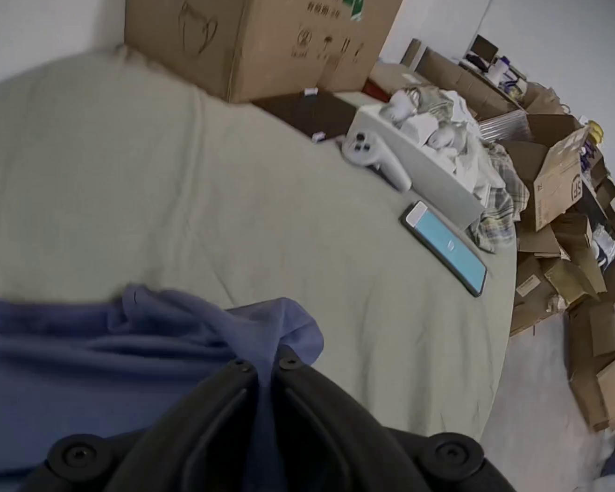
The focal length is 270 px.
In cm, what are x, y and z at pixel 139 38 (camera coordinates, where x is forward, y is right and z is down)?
(48.3, -44.2, -58.8)

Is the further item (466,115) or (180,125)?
(466,115)

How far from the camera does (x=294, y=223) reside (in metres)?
0.29

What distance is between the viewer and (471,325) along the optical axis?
0.30 meters

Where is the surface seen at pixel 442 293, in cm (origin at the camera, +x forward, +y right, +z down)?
(31.5, 17.5, 6.0)

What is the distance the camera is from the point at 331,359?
0.21 m

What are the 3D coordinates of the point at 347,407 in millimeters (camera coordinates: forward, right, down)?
(69, 13, 47)

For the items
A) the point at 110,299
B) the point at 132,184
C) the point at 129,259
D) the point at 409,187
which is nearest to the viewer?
the point at 110,299

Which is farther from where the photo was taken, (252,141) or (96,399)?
(252,141)

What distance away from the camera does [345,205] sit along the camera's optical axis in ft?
1.13

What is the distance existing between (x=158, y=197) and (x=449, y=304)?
1.205 ft

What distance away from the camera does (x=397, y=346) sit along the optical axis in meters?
0.24

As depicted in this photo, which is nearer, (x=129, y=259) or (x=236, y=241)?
(x=129, y=259)

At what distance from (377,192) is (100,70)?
2.137ft

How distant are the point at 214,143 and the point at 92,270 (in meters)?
0.23

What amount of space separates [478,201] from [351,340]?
33.4cm

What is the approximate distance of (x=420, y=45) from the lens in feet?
5.84

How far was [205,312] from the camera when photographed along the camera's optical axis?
0.17 m

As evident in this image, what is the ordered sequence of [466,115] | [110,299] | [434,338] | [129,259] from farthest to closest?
[466,115] → [434,338] → [129,259] → [110,299]

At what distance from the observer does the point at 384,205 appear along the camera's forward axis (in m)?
0.38

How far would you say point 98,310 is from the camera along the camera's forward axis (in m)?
0.16

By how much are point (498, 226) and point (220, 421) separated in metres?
0.55

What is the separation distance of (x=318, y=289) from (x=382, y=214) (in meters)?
0.17
